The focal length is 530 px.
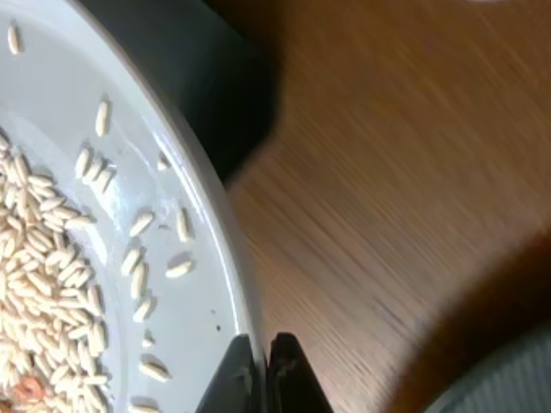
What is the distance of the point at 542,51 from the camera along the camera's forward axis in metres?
0.192

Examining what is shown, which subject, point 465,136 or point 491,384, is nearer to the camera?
point 465,136

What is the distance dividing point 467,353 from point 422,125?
0.106 meters

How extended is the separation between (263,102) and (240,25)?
0.033 meters

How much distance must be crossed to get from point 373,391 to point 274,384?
196 mm

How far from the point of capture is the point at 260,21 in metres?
0.208

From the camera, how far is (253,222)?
0.239m

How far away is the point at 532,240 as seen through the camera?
216 mm

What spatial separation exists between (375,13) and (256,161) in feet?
0.254

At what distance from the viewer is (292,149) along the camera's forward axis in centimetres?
22.4

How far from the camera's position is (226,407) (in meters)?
0.069

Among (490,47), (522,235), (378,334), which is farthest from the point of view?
(378,334)

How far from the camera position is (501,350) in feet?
0.761

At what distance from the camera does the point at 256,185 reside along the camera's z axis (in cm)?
23.2

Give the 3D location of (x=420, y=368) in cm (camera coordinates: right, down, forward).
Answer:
(6.6, 7.4, 24.6)

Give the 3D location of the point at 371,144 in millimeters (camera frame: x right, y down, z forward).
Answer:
(40, -25, 216)

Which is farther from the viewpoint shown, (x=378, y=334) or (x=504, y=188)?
(x=378, y=334)

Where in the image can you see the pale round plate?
(59, 62)
